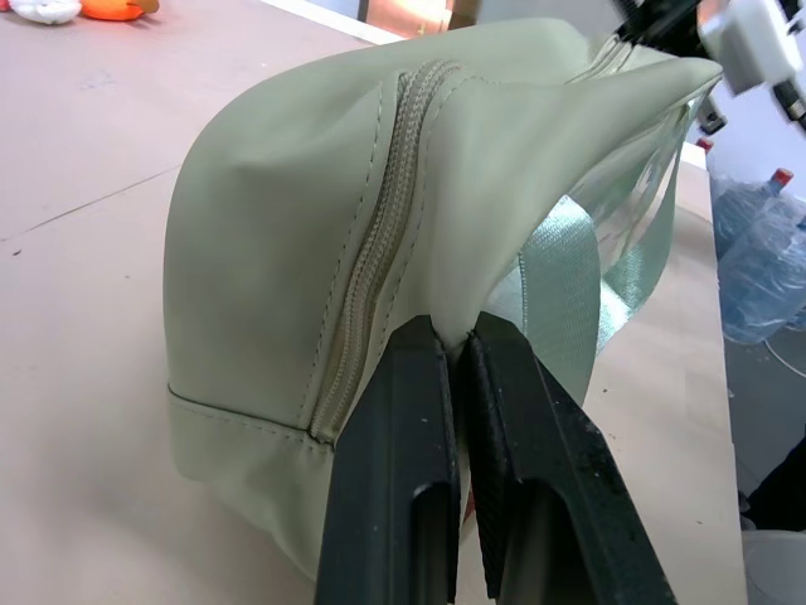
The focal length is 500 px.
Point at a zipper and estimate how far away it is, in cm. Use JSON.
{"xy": [418, 87], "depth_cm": 9.9}
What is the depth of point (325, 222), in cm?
10.4
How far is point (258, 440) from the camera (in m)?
0.125
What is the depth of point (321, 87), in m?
0.114
